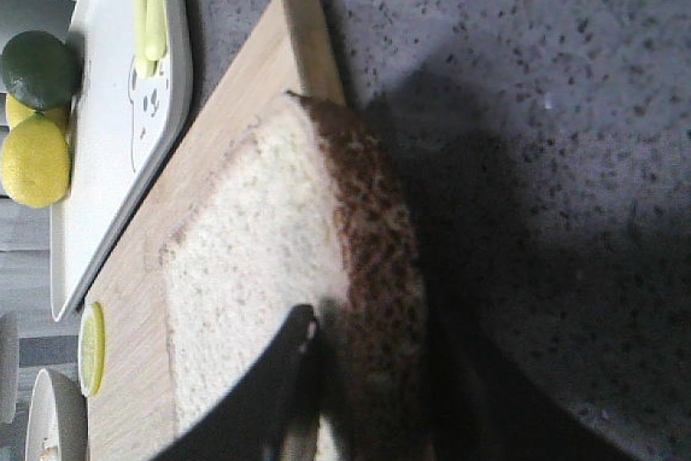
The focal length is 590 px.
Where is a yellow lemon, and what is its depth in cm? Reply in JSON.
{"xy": [36, 153], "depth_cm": 55.7}
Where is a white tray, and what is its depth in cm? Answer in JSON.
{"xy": [127, 118], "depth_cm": 42.5}
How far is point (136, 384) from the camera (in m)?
0.31
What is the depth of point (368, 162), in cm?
11.5
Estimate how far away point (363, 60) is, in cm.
19.2
